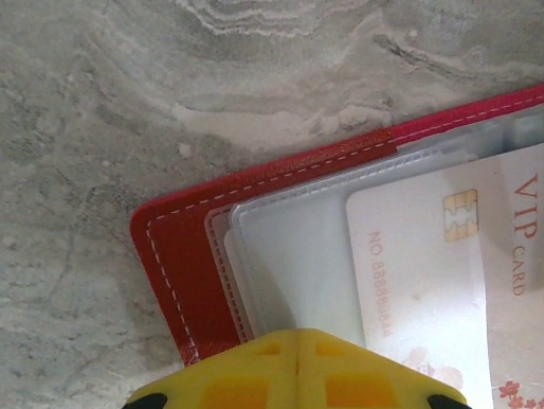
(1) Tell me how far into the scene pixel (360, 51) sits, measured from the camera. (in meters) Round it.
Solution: about 0.08 meters
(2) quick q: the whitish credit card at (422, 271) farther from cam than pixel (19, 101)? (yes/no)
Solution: yes
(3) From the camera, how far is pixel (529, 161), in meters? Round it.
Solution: about 0.09 meters
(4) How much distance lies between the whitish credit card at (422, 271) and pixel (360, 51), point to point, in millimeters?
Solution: about 52 millimeters
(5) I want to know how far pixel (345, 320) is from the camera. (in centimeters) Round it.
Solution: about 10 centimeters
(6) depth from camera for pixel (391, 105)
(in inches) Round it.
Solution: about 4 inches
